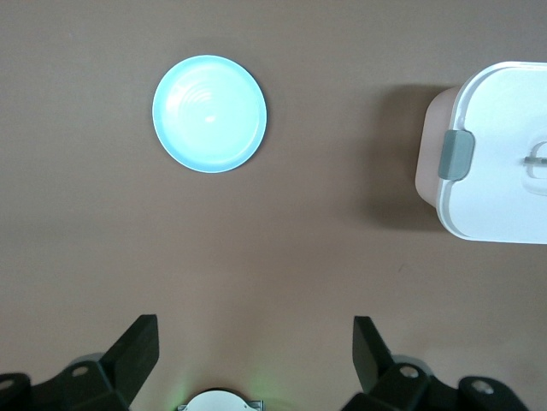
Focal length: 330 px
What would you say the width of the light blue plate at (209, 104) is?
about 7.3 inches
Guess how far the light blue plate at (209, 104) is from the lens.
about 21.5 inches
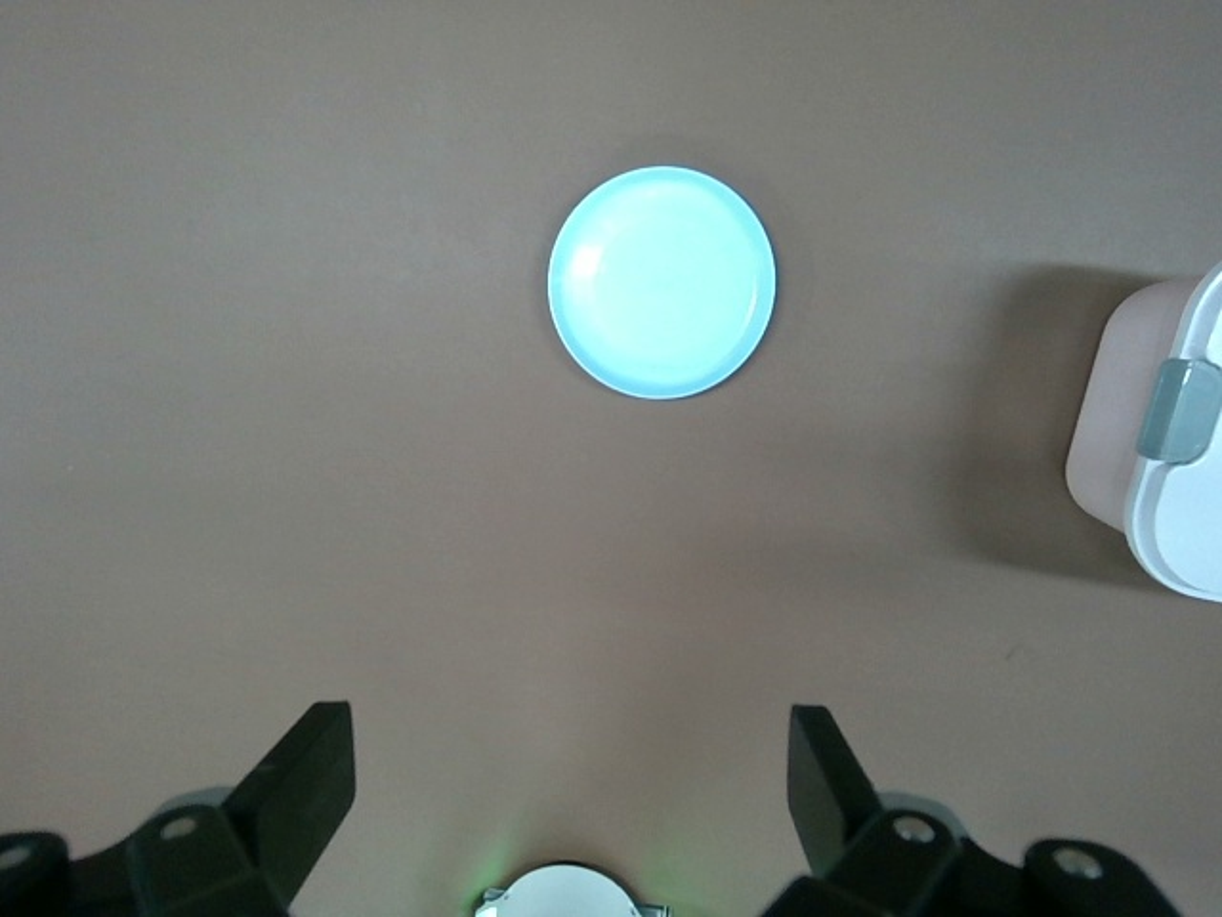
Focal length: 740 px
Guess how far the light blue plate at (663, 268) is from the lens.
about 24.1 inches
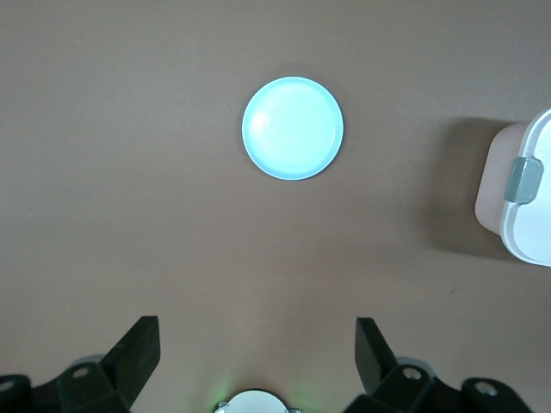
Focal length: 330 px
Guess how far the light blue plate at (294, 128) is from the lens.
about 24.6 inches
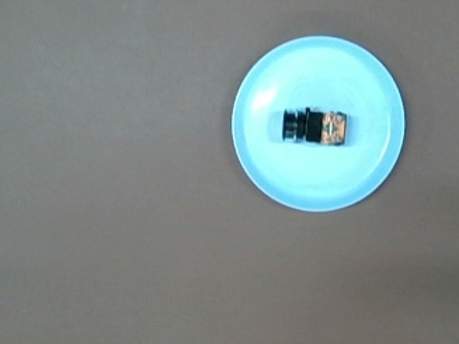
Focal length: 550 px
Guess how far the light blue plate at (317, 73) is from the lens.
about 23.1 inches
